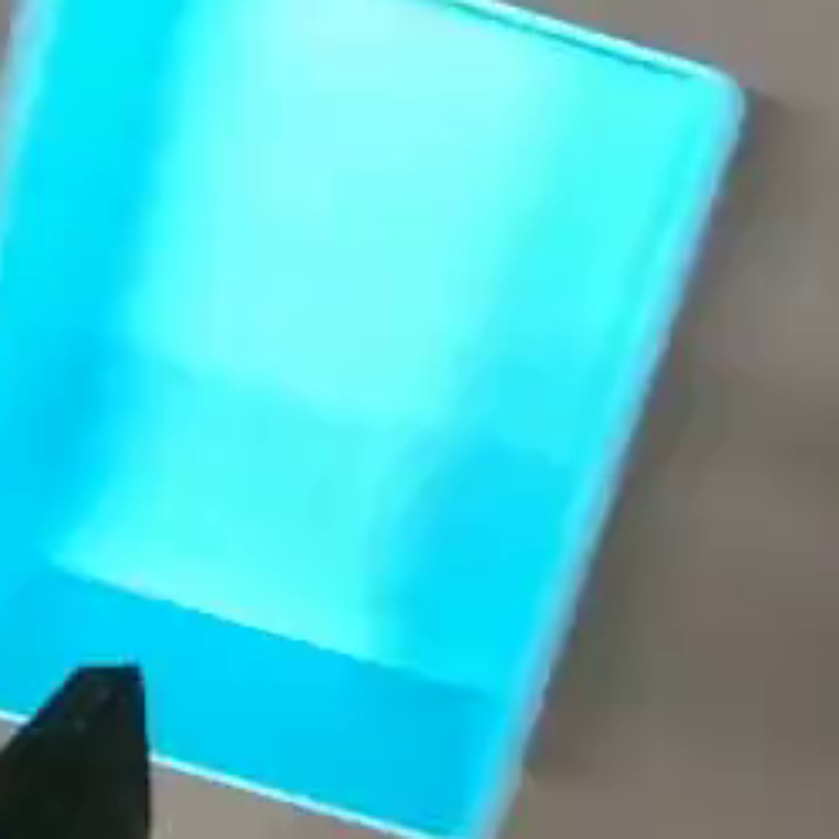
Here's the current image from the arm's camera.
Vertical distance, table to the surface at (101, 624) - 1.1 inches.
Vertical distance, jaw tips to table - 16.3 inches.
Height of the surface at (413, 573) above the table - 0.0 inches.
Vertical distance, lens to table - 21.9 inches.
